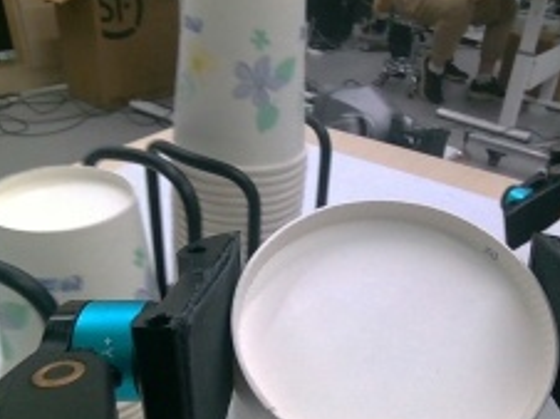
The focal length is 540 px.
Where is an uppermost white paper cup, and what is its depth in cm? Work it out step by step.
Position in the image: (392, 328)
Endpoints: (240, 380), (550, 384)
Size in the image = sqrt((550 - 240)**2 + (384 - 380)**2) = 310 px
Physical size ~ 4.8 cm
Distance = focal length * physical size / size in the image = 540 * 4.8 / 310 = 8.4 cm
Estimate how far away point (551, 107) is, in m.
3.07
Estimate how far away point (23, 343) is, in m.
0.20
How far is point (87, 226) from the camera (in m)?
0.18
